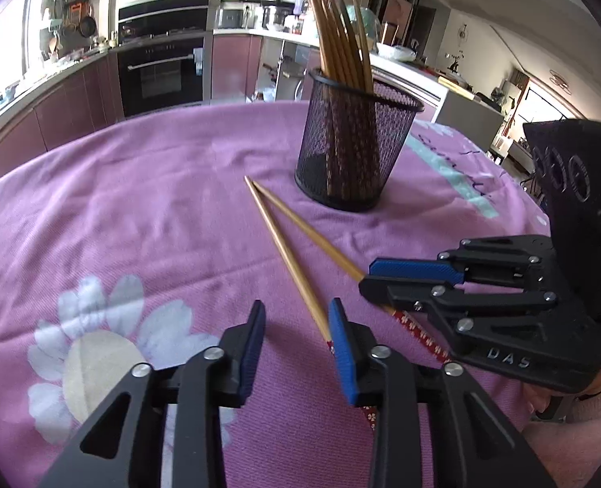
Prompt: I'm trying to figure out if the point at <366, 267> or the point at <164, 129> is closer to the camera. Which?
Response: point at <366, 267>

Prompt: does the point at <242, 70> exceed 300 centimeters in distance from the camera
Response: No.

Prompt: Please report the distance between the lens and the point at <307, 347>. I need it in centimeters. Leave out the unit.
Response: 12.1

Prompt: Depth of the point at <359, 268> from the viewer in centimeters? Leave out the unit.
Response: 15.8

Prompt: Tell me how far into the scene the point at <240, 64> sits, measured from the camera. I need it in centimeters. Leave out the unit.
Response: 173.9

